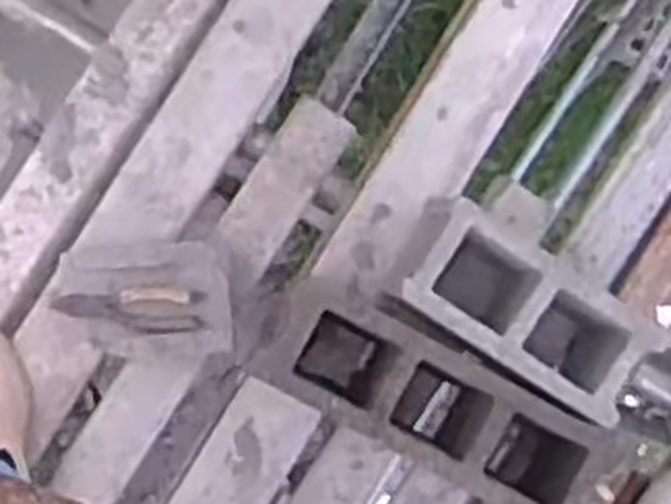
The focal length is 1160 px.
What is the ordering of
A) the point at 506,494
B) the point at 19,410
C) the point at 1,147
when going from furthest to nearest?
1. the point at 1,147
2. the point at 19,410
3. the point at 506,494

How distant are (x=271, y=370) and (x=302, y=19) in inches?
18.63

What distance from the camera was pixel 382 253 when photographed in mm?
1458

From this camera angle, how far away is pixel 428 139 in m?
1.489

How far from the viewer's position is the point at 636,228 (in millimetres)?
1491

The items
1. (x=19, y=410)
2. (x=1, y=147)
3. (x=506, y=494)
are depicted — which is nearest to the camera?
(x=506, y=494)

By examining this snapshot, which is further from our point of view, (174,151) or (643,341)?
(174,151)

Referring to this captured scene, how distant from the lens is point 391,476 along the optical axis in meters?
1.473

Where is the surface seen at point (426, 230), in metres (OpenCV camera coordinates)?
(0.111, -0.025, 1.420)

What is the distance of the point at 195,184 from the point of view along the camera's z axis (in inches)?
57.07

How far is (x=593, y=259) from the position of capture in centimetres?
147.4

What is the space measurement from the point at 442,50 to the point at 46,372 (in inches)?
25.34

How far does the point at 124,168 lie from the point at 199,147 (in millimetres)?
96

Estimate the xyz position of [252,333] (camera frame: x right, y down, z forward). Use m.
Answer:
(-0.102, 0.101, 1.426)

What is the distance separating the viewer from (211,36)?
147.7 cm

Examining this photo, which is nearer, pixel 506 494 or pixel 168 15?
pixel 506 494

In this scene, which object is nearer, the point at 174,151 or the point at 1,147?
the point at 174,151

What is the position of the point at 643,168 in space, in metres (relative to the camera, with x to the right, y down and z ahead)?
(0.394, -0.106, 1.499)

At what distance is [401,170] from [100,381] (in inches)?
18.19

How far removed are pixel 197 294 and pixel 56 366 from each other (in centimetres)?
20.3

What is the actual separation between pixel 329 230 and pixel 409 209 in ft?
0.344

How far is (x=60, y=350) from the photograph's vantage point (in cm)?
142.2

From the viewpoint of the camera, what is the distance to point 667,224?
59.98 inches
